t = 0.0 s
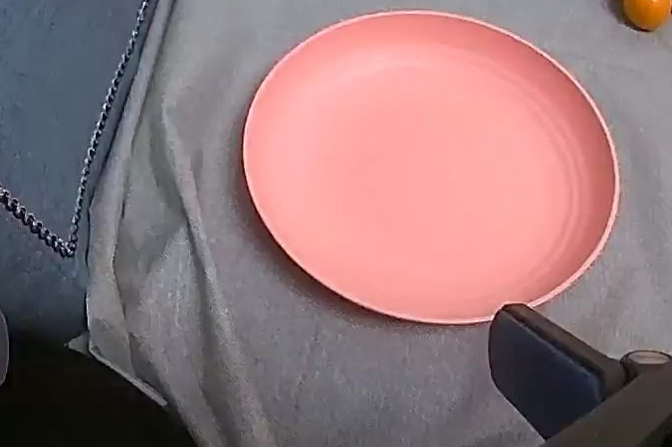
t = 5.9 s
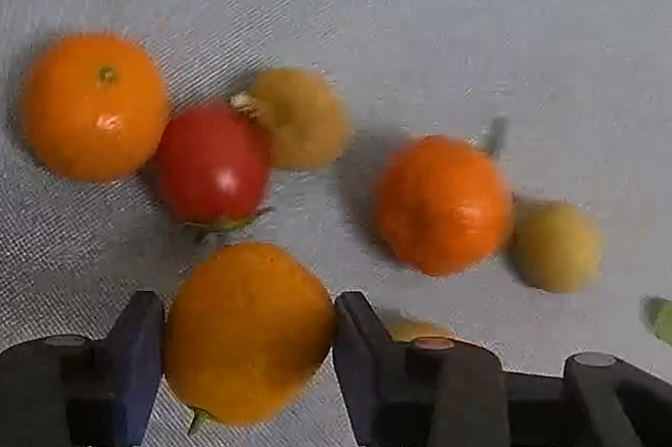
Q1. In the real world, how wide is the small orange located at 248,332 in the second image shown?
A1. 3.2 cm, roughly.

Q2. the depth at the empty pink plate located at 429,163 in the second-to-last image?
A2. Estimated at 39.5 cm.

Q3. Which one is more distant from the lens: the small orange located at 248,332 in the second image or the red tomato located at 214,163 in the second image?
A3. The red tomato, it's more distant.

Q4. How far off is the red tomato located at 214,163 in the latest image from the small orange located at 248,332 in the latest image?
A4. That's roughly 6.6 cm.

